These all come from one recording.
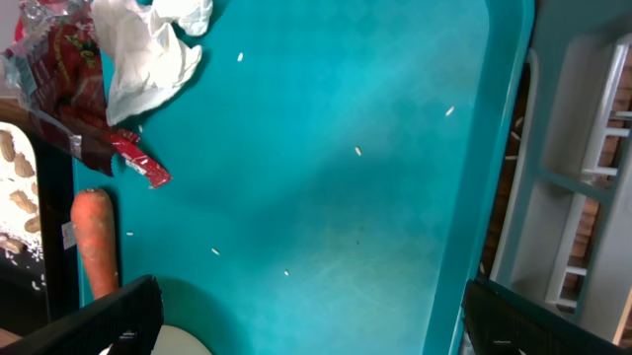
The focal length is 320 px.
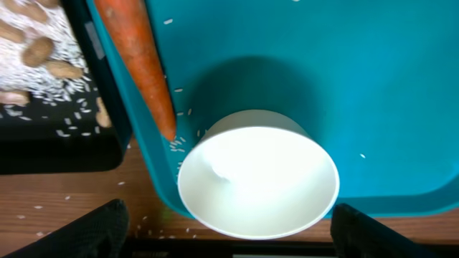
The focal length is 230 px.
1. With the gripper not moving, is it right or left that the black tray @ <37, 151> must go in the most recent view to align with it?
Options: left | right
right
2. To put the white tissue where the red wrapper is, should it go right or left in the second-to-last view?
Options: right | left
left
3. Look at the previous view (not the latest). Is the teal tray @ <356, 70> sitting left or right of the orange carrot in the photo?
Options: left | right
right
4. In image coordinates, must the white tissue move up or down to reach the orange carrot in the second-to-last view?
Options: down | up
down
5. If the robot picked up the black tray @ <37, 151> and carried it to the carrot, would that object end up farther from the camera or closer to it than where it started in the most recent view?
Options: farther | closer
closer
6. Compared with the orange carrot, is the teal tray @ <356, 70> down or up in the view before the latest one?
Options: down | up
up
